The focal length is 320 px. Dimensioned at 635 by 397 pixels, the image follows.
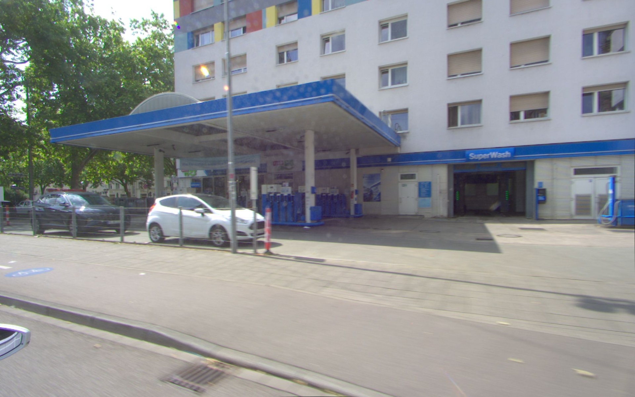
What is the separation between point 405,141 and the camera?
798 inches

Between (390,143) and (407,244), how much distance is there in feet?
32.9

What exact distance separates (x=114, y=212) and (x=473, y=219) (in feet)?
56.9

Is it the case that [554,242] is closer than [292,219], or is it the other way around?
[554,242]

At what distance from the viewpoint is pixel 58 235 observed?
12.0m

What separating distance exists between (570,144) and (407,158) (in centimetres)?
823

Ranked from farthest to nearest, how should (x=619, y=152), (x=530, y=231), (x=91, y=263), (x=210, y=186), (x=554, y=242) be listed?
(x=210, y=186) > (x=619, y=152) > (x=530, y=231) > (x=554, y=242) > (x=91, y=263)

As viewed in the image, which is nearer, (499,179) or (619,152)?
(619,152)

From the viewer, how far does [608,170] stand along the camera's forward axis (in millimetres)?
16242

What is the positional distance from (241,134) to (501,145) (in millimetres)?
14208

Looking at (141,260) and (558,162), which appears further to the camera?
(558,162)

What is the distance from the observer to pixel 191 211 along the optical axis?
9.43 m

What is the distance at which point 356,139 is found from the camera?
57.2ft

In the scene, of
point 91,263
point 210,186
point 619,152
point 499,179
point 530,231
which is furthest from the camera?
point 210,186

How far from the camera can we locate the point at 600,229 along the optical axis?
13.6 m

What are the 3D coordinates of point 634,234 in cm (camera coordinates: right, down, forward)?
(1150, 103, 1180)

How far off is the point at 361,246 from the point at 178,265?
4844mm

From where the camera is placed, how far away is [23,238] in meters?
11.3

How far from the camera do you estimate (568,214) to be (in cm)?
1695

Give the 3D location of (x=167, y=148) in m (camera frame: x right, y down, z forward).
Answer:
(-9.22, -3.35, 19.97)

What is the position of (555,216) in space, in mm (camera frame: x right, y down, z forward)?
(12559, 613, 17161)

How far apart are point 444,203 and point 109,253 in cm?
1717

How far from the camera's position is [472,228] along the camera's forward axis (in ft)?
47.0
